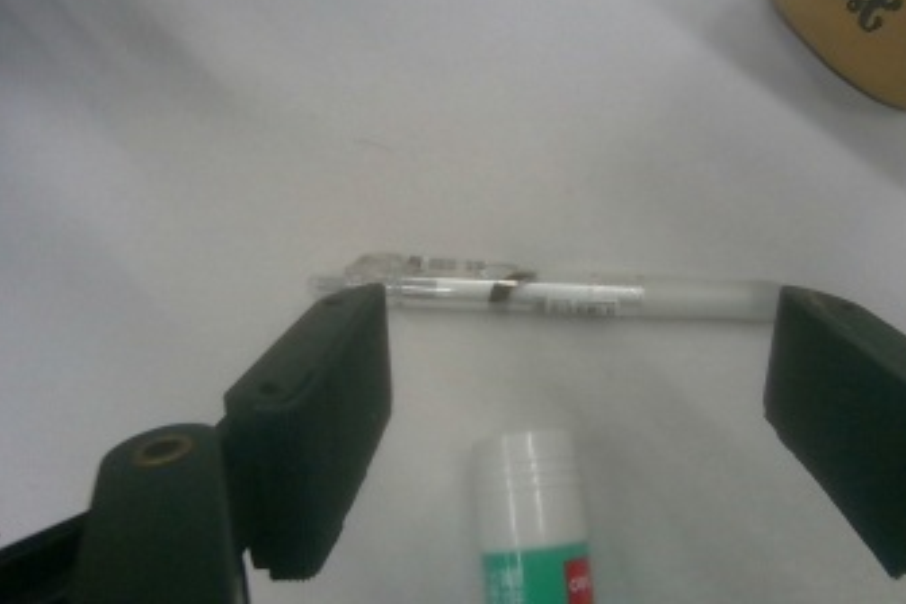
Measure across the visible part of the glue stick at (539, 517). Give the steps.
Real size ~ 2.4 cm
Endpoints: (478, 523), (583, 513)
Size in the image = sqrt((583 - 478)**2 + (523 - 513)**2) = 105 px
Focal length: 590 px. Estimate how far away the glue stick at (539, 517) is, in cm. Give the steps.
Depth = focal length * real size / size in the image = 590 * 2.4 / 105 = 13.5 cm
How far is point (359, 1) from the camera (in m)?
0.22
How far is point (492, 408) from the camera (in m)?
0.17
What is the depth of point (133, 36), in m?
0.22
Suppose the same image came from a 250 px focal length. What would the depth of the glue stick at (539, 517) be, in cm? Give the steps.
Depth = focal length * real size / size in the image = 250 * 2.4 / 105 = 5.7 cm
